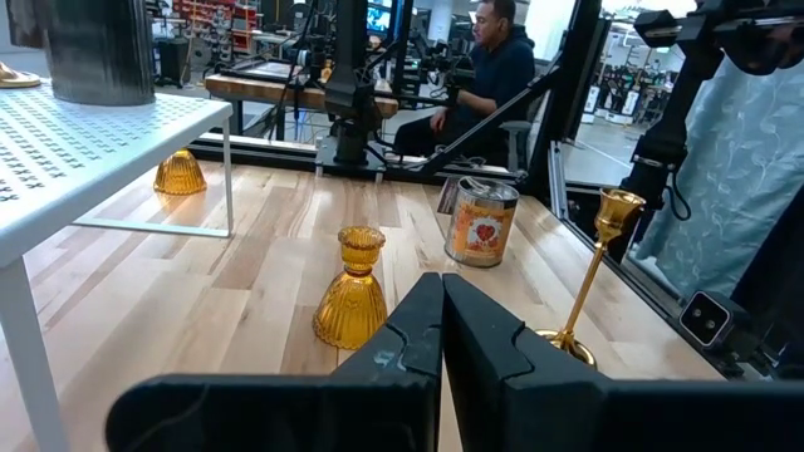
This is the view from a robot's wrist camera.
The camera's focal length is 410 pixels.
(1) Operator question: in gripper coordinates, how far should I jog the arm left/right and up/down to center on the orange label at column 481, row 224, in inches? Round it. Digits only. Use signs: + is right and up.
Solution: (3, -4)
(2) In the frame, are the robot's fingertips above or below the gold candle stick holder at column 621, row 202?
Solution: below
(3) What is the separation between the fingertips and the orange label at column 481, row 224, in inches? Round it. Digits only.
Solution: 15
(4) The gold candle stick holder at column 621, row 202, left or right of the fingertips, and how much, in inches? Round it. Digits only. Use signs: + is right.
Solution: 6
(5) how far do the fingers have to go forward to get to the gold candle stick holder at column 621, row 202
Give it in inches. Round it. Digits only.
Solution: 8
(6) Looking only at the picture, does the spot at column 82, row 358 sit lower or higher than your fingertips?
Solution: lower
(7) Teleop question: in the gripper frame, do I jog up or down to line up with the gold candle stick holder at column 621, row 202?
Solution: down
